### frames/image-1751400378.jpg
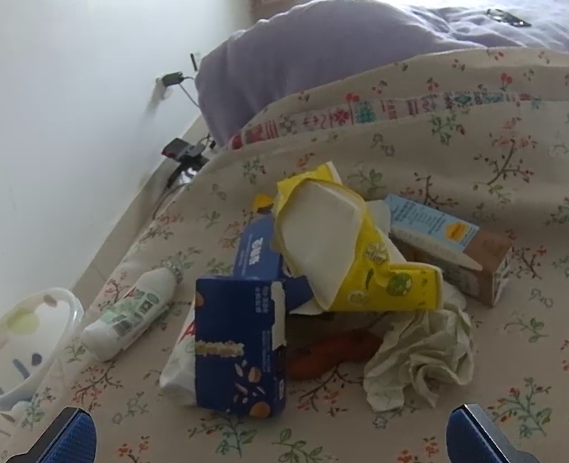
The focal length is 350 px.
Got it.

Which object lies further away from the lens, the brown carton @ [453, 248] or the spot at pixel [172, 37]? the spot at pixel [172, 37]
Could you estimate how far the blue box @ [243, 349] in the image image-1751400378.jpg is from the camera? 8 inches
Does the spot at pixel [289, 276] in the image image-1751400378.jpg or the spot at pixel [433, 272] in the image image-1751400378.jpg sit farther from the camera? the spot at pixel [289, 276] in the image image-1751400378.jpg
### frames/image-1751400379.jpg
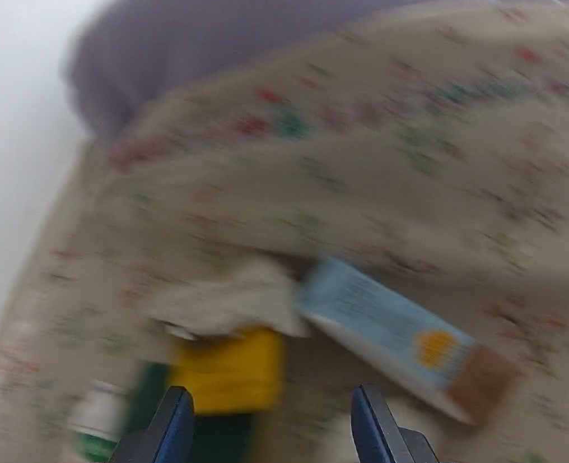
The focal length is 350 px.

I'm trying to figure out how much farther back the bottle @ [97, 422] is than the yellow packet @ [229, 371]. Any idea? 1 inch
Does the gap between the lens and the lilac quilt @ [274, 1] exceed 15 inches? no
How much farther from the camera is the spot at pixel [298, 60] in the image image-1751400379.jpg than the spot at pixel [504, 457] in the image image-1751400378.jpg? 4 inches
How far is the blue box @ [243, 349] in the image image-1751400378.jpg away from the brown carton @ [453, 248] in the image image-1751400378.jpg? 6 inches
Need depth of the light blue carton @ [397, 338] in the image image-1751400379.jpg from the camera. 6 inches
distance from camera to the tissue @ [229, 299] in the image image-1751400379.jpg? 7 inches
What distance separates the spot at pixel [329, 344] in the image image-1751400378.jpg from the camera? 9 inches
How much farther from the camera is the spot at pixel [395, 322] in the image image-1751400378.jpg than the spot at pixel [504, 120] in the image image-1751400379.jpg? 3 inches
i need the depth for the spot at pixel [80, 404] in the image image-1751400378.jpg 9 inches
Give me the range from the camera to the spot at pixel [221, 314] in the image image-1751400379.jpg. 7 inches
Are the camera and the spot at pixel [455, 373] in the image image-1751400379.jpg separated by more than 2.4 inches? yes
